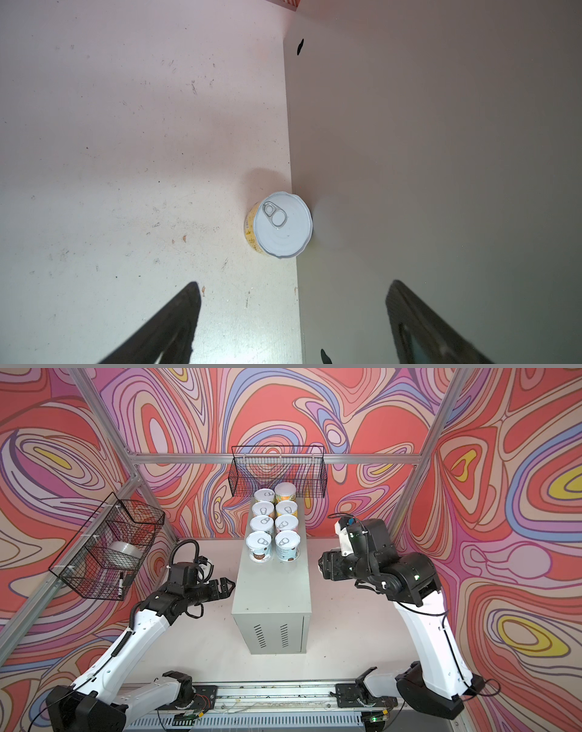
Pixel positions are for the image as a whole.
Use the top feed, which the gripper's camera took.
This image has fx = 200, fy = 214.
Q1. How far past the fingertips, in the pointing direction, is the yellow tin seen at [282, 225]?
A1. 132 mm from the fingertips.

